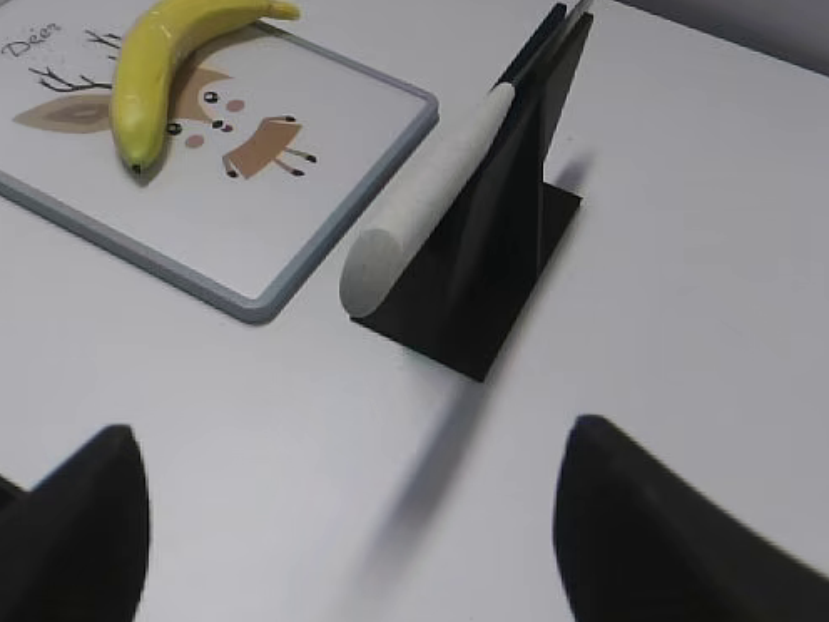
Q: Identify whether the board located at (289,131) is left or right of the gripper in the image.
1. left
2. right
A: 1.
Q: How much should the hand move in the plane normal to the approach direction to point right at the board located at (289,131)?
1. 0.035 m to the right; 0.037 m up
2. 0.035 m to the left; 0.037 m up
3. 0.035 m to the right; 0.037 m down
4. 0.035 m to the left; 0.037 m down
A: 4.
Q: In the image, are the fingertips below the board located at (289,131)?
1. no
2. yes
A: 2.
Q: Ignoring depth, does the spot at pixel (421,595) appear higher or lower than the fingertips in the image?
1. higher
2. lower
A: 2.
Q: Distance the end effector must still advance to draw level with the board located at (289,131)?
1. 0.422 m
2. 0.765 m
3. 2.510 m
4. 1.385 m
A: 1.
